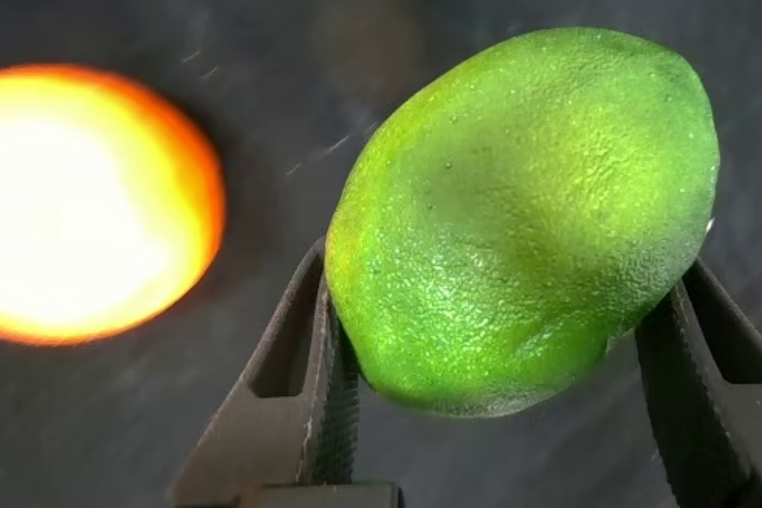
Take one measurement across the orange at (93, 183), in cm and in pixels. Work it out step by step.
True size ~ 7.4 cm
Opposite edges: (93, 70), (93, 339)
Apparent size = 339 - 70 = 269 px
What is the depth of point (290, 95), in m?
0.18
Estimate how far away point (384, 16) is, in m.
0.18
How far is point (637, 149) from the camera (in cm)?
6.7
